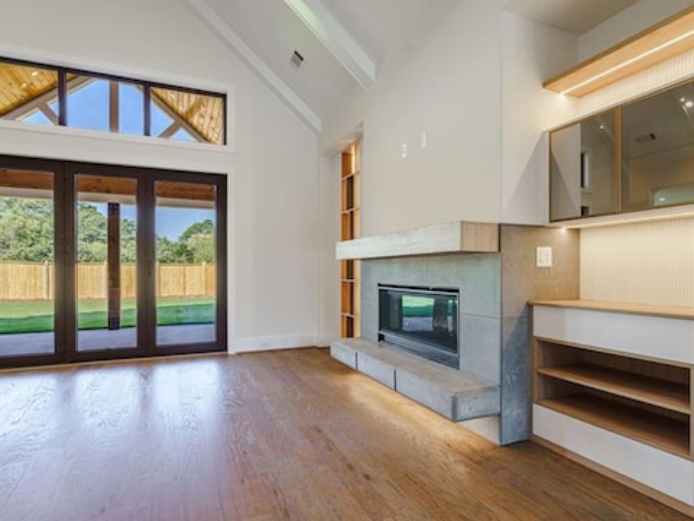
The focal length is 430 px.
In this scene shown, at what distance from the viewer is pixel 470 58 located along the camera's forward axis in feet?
9.94

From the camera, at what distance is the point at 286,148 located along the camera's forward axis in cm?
608

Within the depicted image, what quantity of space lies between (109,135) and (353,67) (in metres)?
3.04

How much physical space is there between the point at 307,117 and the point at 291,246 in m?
1.80

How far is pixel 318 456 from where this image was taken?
2.51 meters

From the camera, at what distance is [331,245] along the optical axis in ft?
20.2

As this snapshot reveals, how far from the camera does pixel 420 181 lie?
371 centimetres

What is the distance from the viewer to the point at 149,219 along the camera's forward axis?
5.51 meters

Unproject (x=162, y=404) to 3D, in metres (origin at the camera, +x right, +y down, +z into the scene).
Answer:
(-1.49, 1.18, 3.58)

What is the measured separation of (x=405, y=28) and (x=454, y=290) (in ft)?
7.82

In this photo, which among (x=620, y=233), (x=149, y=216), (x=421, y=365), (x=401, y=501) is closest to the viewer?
(x=401, y=501)

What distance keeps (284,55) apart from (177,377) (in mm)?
3935

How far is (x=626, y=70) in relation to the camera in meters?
2.52

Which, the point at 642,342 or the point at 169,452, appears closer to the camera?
the point at 642,342

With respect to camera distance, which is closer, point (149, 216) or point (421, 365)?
point (421, 365)

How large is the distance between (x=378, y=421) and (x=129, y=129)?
15.3ft

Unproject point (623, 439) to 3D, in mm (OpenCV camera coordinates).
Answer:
(1448, 934, 2099)

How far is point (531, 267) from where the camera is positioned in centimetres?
278

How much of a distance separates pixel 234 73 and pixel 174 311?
3217 mm

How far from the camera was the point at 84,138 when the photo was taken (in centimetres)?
526

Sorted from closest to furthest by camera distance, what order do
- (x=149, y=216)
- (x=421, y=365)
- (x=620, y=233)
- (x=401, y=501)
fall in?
(x=401, y=501) → (x=620, y=233) → (x=421, y=365) → (x=149, y=216)

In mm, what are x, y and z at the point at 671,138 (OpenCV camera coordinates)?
(1659, -622, 2074)
